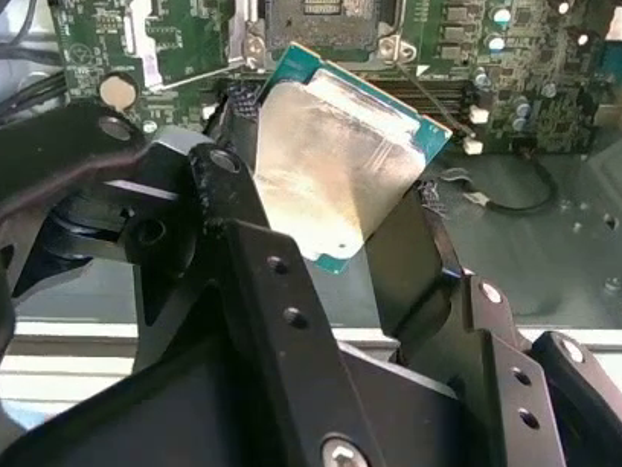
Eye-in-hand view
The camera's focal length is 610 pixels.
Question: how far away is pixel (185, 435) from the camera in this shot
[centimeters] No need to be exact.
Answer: 6 centimeters

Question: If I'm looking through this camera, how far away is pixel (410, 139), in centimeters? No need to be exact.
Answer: 14 centimeters

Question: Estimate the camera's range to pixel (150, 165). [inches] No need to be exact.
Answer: 4 inches

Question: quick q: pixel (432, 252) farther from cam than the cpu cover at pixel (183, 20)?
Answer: no

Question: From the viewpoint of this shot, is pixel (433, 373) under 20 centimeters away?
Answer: yes

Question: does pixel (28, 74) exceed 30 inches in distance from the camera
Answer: no

